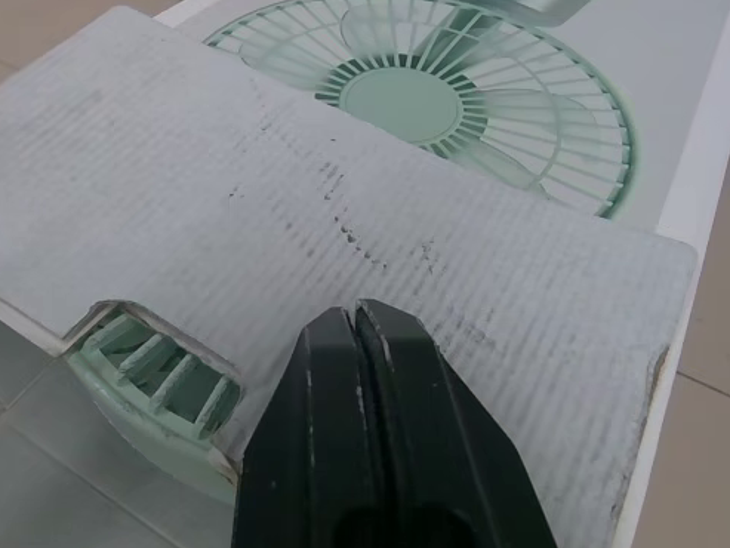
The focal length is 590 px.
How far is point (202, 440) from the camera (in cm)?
9.7
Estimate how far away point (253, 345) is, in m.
0.10
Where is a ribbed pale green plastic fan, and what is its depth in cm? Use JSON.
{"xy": [462, 82], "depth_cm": 15.1}
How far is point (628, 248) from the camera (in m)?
0.12
